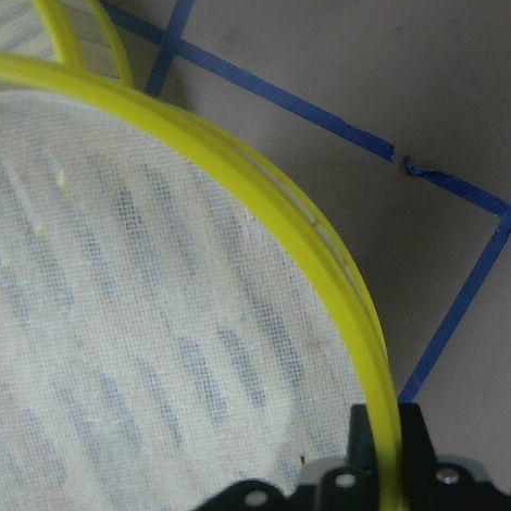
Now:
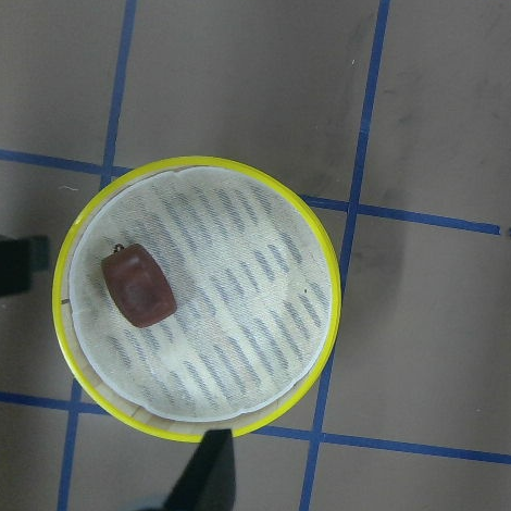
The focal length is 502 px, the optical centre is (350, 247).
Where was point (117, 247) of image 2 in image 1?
out of view
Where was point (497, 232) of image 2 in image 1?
[388, 155]
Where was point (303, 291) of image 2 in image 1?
out of view
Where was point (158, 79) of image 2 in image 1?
out of view
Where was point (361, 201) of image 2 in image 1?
[188, 36]
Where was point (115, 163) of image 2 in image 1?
out of view
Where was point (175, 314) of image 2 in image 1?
out of view
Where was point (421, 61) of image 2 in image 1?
out of view
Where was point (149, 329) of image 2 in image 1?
out of view
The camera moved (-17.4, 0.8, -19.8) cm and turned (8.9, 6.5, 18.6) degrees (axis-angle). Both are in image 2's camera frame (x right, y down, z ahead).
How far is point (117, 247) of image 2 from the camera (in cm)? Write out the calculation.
In image 1: out of view, so can't triangulate
Depth by eye ≈ 40.8 cm
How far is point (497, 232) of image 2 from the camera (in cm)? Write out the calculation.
In image 1: (388, 155)
Lens distortion: small
With the camera's turn undone = (388, 155) rotated by (-8.9, -6.5, -18.6) degrees = (313, 235)
Disparity in x = 313 − 497 = -184 px
Pixels from centre = 313 − 350 = -37 px
Depth = (focal length × move right − pixels from centre × move ahead) / disparity = (502 × (-17.4) − (-37) × (-19.8)) / (-184) = (-8734.8 − 732.6) / (-184) = -9467.4 / (-184) = 51.5 cm
